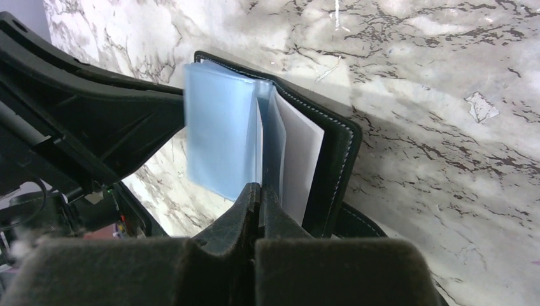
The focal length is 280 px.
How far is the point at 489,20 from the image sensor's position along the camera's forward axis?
9.8cm

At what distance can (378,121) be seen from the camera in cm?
13.4

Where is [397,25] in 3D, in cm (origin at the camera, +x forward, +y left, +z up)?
(11.8, -5.4, 5.6)

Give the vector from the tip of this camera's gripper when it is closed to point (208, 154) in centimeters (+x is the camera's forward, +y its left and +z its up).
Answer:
(4.9, 4.0, 1.9)

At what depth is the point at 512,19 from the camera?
94 millimetres

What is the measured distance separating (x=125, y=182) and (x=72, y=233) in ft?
0.31

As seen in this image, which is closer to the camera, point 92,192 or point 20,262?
point 92,192

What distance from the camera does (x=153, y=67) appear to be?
0.873ft

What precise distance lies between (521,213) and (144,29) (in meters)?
0.30

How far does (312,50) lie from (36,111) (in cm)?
14.6

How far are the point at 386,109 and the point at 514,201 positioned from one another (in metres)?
0.06

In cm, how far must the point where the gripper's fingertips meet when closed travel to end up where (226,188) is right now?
6.1

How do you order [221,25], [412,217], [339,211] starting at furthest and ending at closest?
[221,25] > [339,211] > [412,217]

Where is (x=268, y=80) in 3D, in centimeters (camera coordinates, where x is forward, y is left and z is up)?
(17.0, 0.2, 4.6)

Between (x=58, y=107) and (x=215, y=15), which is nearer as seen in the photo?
(x=58, y=107)

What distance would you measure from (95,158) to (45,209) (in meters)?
0.27

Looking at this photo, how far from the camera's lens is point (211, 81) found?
17.9cm

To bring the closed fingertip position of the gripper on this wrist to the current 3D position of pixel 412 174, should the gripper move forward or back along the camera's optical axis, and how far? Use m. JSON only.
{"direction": "back", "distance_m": 0.019}

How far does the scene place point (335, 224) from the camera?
0.525ft

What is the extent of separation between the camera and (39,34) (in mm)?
491

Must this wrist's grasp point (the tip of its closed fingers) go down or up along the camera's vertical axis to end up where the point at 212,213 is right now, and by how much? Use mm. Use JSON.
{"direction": "down", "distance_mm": 38}

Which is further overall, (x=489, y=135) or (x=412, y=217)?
(x=412, y=217)

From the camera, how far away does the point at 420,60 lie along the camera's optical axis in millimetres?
115

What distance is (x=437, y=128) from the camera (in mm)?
118

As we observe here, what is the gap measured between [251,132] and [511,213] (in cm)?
13.4

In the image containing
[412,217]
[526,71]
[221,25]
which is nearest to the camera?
[526,71]

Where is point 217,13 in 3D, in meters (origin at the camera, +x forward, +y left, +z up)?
(0.188, 0.037, 0.097)
